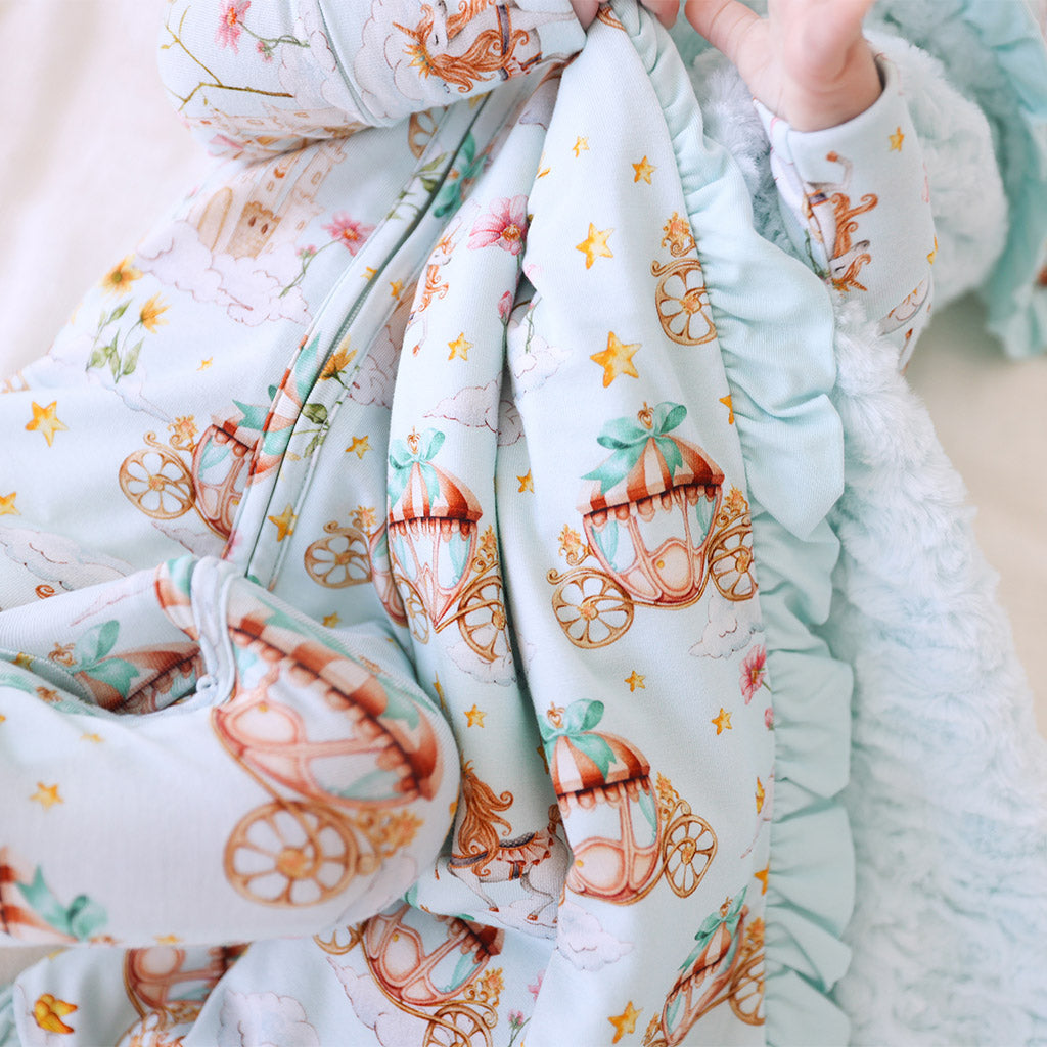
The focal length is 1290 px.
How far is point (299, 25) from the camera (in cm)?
43.5
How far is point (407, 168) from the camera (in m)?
0.489
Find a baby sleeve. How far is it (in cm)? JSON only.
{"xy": [863, 211], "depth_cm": 41.6}
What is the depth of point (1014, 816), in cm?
45.0
